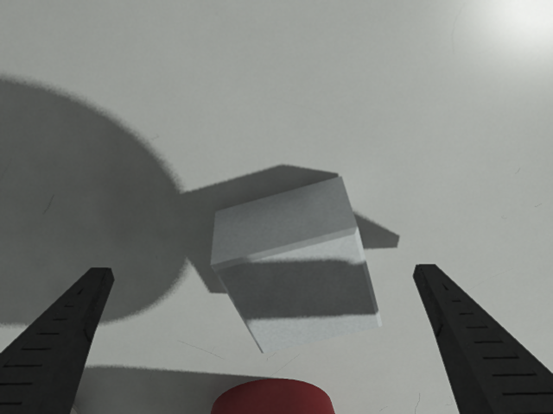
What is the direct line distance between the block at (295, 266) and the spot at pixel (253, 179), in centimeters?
approx. 2.5 centimeters
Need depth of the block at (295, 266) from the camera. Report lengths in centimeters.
approx. 9.6 centimeters
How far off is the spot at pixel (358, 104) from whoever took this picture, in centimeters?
approx. 9.6 centimeters
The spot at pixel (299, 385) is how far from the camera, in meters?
approx. 0.162 meters
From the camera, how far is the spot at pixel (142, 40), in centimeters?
approx. 8.5 centimeters
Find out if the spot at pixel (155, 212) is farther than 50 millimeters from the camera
yes
